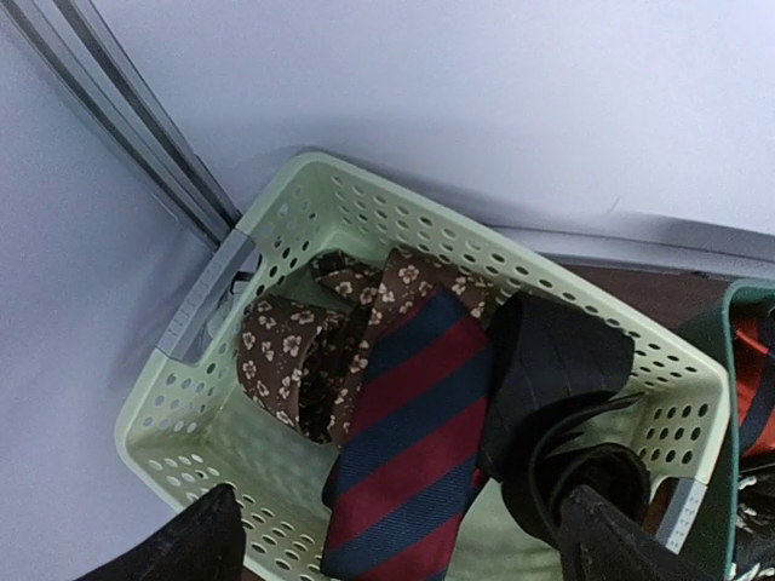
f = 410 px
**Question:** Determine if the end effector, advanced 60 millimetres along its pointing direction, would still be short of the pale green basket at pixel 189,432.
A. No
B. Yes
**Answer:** B

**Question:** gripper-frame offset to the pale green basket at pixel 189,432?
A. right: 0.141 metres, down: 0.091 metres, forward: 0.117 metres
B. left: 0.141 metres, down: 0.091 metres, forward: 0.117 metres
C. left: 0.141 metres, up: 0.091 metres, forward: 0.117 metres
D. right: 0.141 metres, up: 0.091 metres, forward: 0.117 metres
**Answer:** B

